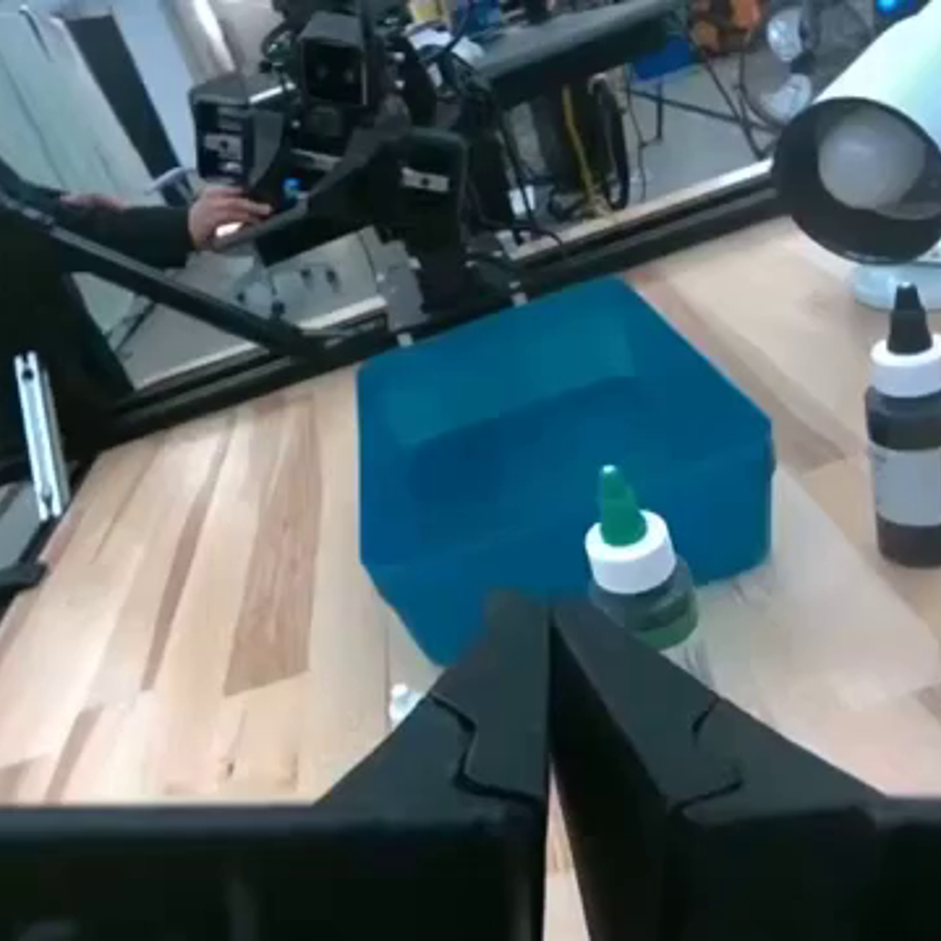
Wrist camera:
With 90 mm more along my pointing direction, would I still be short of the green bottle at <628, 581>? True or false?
True

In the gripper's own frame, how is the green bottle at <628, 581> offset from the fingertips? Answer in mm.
42 mm right; 70 mm down; 144 mm forward

